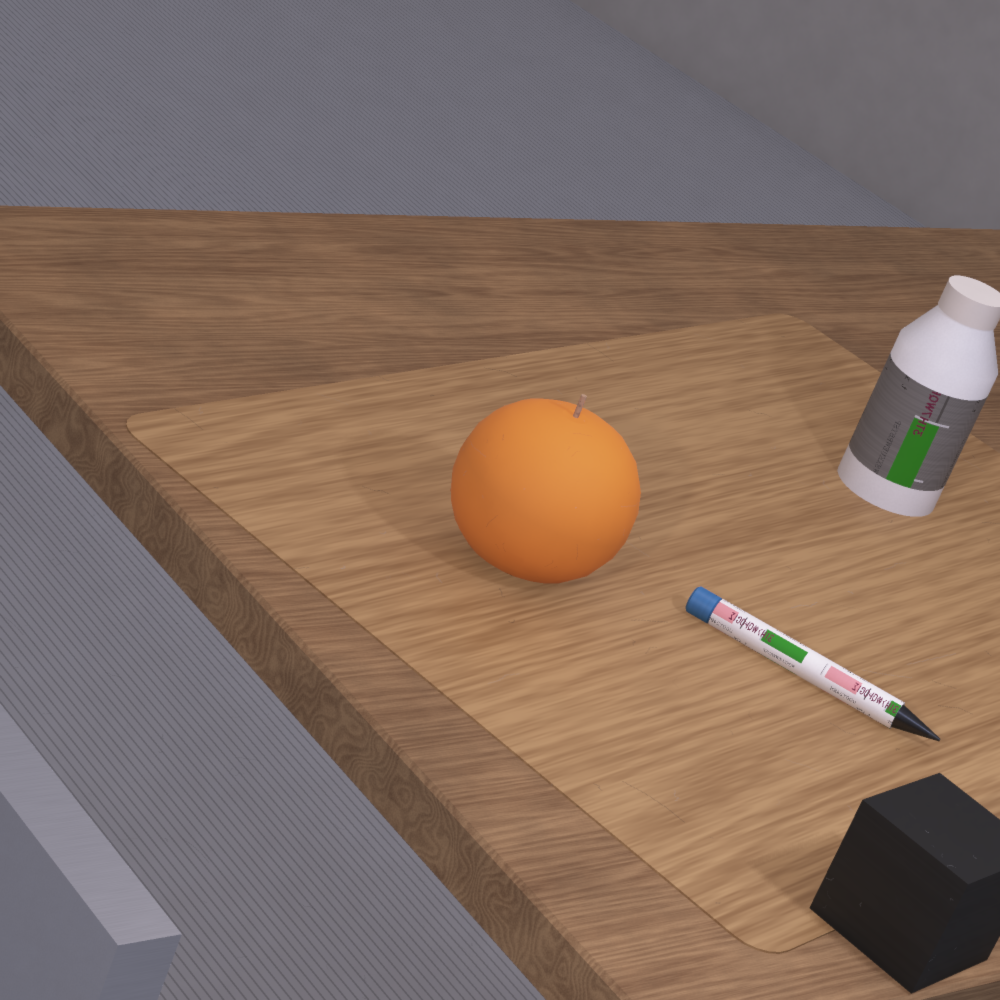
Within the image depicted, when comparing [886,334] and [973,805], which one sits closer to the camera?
[973,805]

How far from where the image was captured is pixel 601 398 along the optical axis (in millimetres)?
1419

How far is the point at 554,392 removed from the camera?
140.6 centimetres

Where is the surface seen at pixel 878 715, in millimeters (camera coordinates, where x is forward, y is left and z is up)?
(1224, -159, -90)

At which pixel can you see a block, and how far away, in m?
(917,882), 1.051 m

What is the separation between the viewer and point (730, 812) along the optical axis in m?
1.12

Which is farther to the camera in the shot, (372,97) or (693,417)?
(372,97)

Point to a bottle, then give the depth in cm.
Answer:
(925,402), 139.5 cm

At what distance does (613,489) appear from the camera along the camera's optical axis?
3.925ft

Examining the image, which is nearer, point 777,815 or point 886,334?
point 777,815

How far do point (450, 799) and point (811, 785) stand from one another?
0.568 ft

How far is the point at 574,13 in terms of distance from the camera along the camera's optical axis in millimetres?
4309

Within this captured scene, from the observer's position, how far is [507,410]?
3.977 ft

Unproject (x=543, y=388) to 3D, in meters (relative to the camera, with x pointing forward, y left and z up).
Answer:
(1.406, -0.021, 0.054)

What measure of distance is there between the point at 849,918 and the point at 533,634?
0.19 meters

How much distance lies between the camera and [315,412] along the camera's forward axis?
4.262 ft

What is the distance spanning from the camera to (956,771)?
1.22 meters

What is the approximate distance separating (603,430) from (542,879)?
237mm

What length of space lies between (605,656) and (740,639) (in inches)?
2.96
